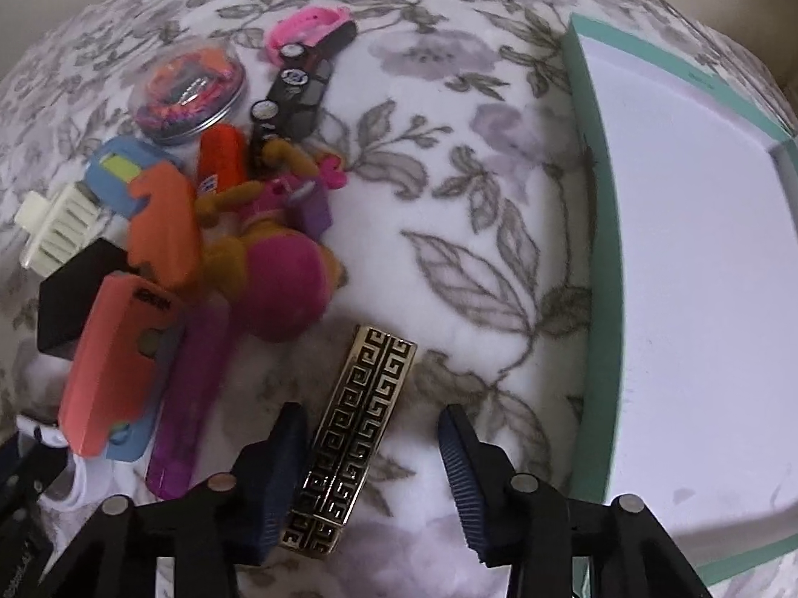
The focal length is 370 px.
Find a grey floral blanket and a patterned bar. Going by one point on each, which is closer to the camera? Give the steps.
Grey floral blanket: pixel (460, 233), depth ≈ 14.5 cm
Patterned bar: pixel (366, 391), depth ≈ 12.3 cm
Compare the depths: 12.3 < 14.5
Closer to the camera: patterned bar
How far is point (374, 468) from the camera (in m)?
0.123
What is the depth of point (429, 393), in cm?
12.9
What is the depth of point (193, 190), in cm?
14.7
